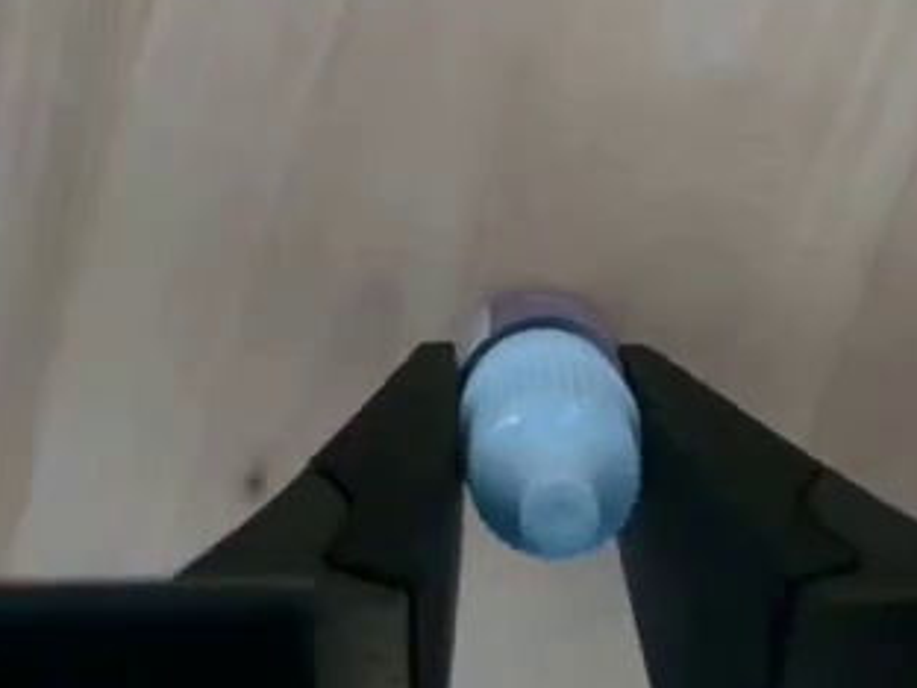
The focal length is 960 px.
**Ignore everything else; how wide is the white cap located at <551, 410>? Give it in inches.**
Best guess: 0.6 inches.

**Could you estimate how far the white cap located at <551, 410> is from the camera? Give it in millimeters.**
Roughly 83 millimeters from the viewpoint.

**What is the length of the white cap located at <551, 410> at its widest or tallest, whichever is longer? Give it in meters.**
0.021 meters.

